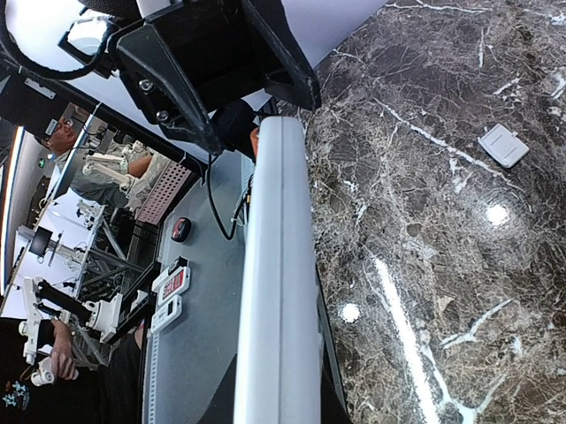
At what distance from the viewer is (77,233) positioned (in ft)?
10.465

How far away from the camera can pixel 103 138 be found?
0.861 meters

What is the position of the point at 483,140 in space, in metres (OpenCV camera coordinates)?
(0.216, -0.074, 0.256)

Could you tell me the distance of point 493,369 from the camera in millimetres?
171

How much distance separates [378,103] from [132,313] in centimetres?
82.0

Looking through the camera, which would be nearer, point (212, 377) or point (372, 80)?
point (212, 377)

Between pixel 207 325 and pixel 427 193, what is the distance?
0.408 m

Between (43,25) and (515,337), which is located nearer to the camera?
(515,337)

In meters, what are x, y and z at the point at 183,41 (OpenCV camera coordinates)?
(-0.048, -0.091, 0.138)

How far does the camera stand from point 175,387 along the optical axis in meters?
0.490

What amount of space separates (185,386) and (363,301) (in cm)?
37.3

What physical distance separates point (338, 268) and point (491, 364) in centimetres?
20.3

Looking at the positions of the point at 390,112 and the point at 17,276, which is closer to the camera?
the point at 390,112

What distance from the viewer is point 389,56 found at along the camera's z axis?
0.442 m

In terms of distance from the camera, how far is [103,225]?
3327mm

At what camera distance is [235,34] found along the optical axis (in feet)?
0.488

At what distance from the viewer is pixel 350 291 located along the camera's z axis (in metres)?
0.318
